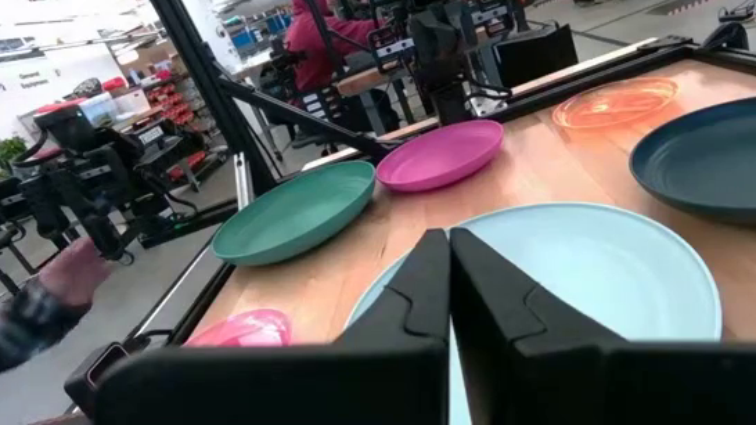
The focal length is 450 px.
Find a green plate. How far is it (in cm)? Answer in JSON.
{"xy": [308, 209], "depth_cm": 68.3}
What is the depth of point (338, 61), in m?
2.08
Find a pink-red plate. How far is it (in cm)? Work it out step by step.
Position in the image: (442, 155)
Endpoints: (377, 178), (502, 136)
Span in pixels = √((502 - 377)² + (178 - 136)²) = 132 px
True span ≈ 19.1 cm
Distance from the camera = focal length · true span / span in pixels = 450 · 19.1 / 132 = 65.1 cm
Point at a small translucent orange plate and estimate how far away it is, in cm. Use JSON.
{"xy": [615, 104], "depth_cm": 63.0}
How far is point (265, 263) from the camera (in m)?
0.59
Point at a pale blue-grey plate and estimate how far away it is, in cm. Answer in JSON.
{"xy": [605, 258], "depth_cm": 35.0}
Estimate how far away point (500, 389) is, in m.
0.07
